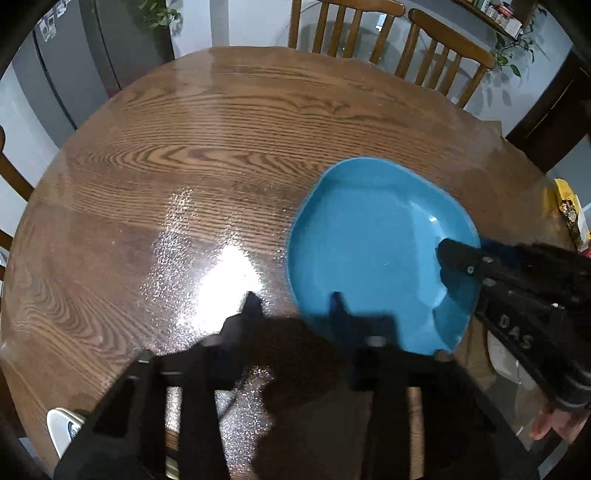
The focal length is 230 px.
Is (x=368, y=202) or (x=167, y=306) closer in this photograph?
(x=167, y=306)

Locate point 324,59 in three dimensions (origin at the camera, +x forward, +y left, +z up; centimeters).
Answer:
(25.1, -4.1, 26.8)

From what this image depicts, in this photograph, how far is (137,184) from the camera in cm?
14.5

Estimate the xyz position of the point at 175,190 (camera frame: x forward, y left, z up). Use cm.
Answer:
(14.6, 8.9, 3.7)

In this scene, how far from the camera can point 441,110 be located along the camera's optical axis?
0.243 metres

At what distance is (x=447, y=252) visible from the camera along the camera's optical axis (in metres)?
0.123

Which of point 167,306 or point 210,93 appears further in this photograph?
point 210,93

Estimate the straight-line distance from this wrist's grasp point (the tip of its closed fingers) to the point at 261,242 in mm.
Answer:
41

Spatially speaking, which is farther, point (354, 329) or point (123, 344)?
point (123, 344)

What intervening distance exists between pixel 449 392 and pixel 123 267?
0.605ft

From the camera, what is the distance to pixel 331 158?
6.75 inches

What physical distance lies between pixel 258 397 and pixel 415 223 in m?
0.151

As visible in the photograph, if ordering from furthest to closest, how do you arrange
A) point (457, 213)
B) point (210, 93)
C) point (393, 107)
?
1. point (393, 107)
2. point (210, 93)
3. point (457, 213)

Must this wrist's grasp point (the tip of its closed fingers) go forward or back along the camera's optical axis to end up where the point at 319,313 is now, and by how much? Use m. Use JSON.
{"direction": "back", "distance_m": 0.019}

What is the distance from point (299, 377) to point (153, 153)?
0.204 meters

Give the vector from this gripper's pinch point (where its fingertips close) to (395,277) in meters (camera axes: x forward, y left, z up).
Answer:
(0.002, -0.062, 0.012)

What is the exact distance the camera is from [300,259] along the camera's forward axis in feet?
0.402

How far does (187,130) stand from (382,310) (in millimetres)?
211

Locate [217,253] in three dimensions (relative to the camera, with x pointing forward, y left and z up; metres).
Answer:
(0.133, 0.049, -0.008)

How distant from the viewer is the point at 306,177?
16.1cm

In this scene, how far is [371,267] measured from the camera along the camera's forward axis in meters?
0.133

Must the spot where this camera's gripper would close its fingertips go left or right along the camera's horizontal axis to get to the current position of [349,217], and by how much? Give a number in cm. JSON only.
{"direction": "right", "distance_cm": 3.4}

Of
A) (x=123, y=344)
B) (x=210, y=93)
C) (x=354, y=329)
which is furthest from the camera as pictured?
(x=210, y=93)

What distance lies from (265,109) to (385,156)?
0.120m

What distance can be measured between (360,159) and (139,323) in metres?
0.179

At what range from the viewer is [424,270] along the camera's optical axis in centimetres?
13.5

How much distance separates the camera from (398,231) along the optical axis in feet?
0.468
